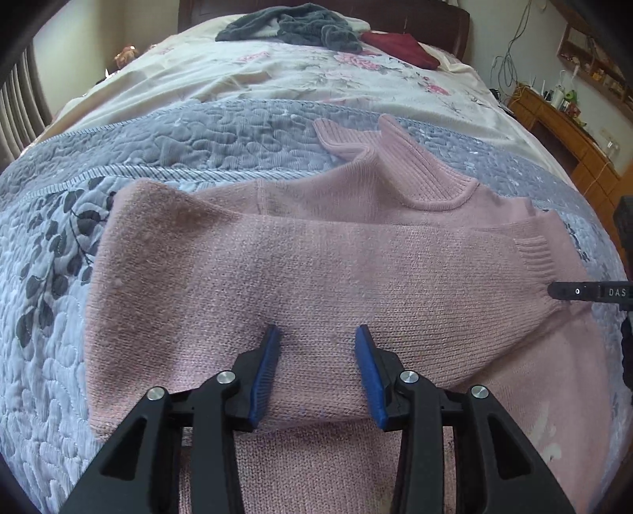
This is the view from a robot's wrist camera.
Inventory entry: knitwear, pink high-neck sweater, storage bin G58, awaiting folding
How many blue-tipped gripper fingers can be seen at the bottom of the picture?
Two
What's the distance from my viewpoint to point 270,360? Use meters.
0.095 meters.
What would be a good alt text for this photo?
A black gripper with blue tips reaches over a pink knitted sweater lying on a quilted bed.
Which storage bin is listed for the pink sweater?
The pink sweater is listed under storage bin G58.
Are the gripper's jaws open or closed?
The gripper's jaws are open, with a gap between the two tips.
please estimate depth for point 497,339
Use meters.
0.135 meters.
